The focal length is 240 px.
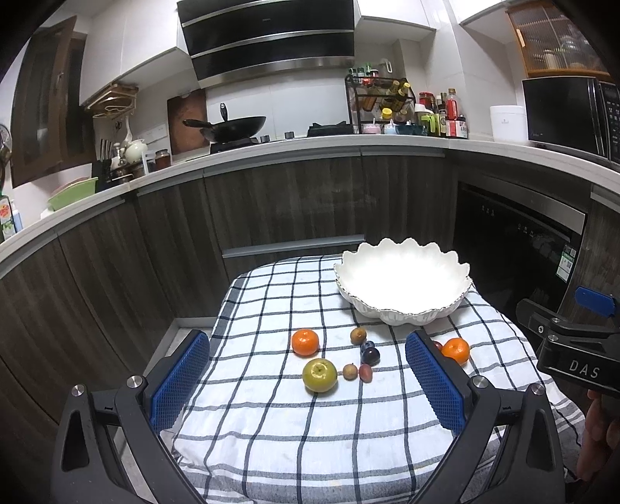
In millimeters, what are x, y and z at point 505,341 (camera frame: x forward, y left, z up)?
(286, -340, -132)

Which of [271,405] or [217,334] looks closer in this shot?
[271,405]

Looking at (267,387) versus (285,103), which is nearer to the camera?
(267,387)

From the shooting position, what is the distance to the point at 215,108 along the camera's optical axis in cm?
110.9

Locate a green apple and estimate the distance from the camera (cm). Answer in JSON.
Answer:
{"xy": [320, 375], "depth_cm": 28.2}

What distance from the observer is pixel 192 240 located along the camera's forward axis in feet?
2.968

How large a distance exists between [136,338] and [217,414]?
2.512 ft

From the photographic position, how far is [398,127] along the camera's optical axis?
856 millimetres

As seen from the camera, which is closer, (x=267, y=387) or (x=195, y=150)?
(x=267, y=387)

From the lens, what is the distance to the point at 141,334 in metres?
0.801

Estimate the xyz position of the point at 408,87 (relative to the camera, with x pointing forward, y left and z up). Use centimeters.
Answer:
(87.8, -51.0, 88.9)

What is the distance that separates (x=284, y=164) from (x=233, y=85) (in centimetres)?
81.2

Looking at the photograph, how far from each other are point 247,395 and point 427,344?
0.291 metres

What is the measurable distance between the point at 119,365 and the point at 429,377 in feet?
3.212

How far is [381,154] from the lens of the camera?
0.768 meters

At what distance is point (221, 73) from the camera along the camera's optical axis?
0.906m

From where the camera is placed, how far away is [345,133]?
35.26 inches

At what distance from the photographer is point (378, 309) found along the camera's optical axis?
0.359 metres
